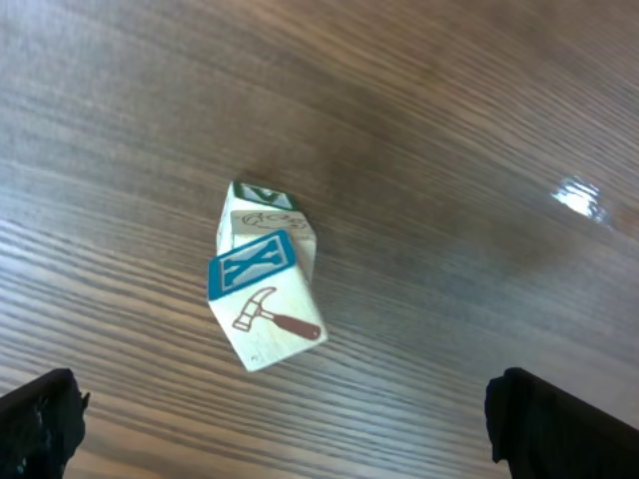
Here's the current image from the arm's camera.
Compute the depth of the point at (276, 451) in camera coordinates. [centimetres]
About 28.1 centimetres.
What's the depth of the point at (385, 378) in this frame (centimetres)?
Close to 27.6 centimetres.
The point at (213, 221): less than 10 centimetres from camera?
no
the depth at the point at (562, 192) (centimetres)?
Around 25.2 centimetres.
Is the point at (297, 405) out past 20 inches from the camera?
no
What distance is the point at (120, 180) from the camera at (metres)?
It's about 0.193 metres away.
